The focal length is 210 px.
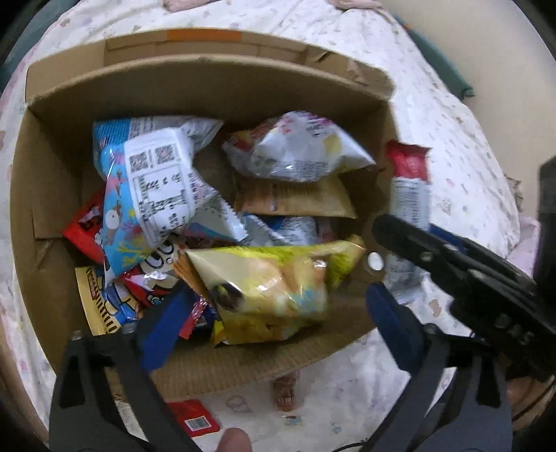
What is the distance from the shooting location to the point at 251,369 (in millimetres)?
107

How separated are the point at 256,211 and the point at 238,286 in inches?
3.22

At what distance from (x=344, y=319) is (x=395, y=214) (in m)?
0.093

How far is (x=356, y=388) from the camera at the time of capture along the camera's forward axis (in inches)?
7.28

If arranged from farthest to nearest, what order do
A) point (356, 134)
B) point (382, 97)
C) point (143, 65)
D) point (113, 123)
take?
point (356, 134)
point (382, 97)
point (113, 123)
point (143, 65)

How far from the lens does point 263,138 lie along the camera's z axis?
12.2 cm

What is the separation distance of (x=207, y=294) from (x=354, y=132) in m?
0.194

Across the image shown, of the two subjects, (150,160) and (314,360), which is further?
(314,360)

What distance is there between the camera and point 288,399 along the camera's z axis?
0.159m

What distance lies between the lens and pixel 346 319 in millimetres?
152

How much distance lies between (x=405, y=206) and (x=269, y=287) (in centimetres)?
8.9

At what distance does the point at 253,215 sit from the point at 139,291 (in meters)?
0.095

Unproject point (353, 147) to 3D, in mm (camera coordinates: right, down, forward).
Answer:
(56, -57, 146)

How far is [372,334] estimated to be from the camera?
0.704 ft

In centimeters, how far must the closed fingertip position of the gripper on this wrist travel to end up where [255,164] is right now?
7.3

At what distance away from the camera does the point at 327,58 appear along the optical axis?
0.209 metres

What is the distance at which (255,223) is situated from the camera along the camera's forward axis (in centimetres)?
14.9

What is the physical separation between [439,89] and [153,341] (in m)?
1.024

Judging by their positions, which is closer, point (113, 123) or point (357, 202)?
point (113, 123)

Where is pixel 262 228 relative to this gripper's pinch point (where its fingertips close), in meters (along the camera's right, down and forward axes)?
(-0.012, -0.031, 0.019)

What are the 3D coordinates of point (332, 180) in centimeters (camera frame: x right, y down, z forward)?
(5.3, -4.2, 20.5)

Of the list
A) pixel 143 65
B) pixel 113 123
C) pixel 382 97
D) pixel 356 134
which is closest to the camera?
pixel 143 65

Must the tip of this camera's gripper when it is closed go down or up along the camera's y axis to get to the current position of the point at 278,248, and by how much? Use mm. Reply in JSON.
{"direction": "up", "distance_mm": 21}

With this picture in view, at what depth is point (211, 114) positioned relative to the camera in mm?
148

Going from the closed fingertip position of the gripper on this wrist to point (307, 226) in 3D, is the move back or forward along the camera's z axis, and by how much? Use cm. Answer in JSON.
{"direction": "forward", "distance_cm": 3.9}

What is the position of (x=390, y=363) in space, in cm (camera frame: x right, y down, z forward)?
(14.1, 17.8, 20.1)

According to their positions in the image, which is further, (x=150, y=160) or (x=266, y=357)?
(x=266, y=357)
